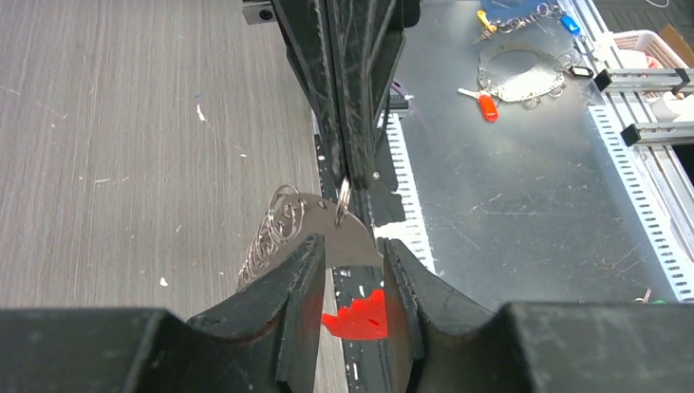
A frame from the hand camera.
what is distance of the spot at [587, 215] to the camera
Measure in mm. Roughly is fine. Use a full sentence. The distance from the camera to the spot at [587, 215] is 579mm.
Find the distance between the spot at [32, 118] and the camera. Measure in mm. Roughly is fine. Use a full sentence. Looking through the camera, the spot at [32, 118] is about 526mm away.
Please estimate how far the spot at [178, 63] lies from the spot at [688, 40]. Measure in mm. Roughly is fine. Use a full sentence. Between the spot at [178, 63] and the spot at [688, 40], the distance is 2659mm.
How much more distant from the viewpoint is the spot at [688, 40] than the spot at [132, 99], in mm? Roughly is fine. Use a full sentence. Measured from the camera, the spot at [688, 40] sits behind the spot at [132, 99] by 1562mm.
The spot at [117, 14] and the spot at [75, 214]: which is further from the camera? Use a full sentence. Ranking the spot at [117, 14] and the spot at [75, 214] by depth, the farther comes out as the spot at [117, 14].
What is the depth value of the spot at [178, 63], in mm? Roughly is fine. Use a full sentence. The spot at [178, 63] has a depth from the camera of 594mm.
